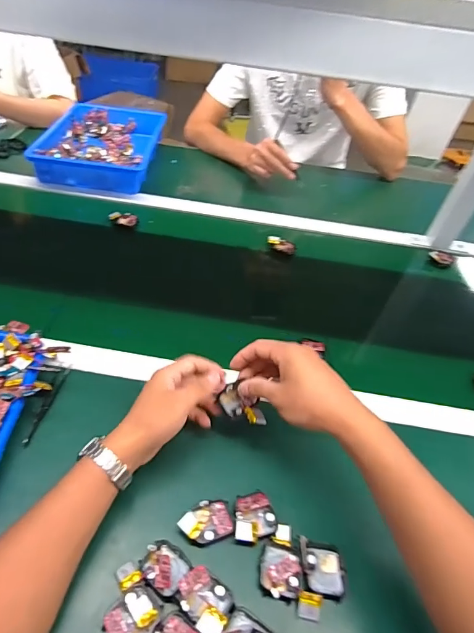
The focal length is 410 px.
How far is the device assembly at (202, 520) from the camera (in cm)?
41.2
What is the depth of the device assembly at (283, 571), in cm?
38.9
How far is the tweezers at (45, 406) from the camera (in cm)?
49.7
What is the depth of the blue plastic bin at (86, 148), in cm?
97.7
